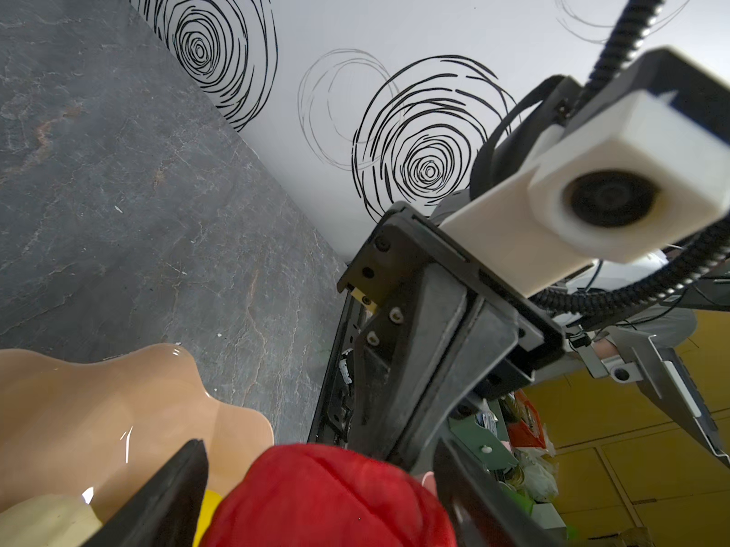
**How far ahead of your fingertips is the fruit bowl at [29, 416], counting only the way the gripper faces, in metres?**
0.065 metres.

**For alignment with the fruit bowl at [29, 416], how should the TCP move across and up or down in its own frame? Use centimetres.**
Left: 16.8 centimetres / down: 5.8 centimetres.

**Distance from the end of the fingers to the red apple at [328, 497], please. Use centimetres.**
2.3 centimetres.

